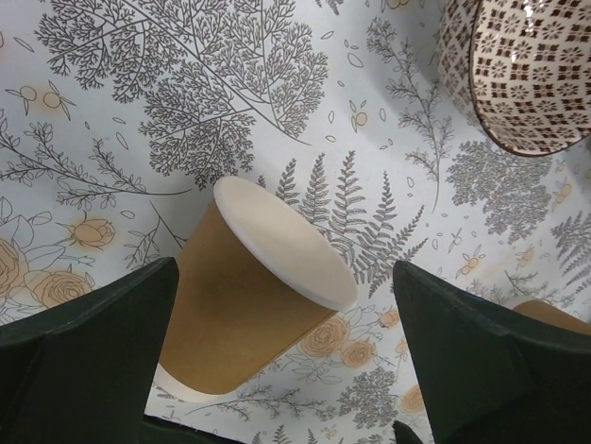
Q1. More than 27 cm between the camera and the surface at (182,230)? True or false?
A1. false

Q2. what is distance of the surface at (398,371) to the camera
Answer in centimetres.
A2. The camera is 32.6 cm from the surface at (398,371).

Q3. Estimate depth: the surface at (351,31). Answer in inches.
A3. It's roughly 7.7 in from the lens.

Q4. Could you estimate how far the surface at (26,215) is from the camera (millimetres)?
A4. Looks like 178 mm.

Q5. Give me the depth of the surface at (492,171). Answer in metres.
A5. The depth is 0.267 m.

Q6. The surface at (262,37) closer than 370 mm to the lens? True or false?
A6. true

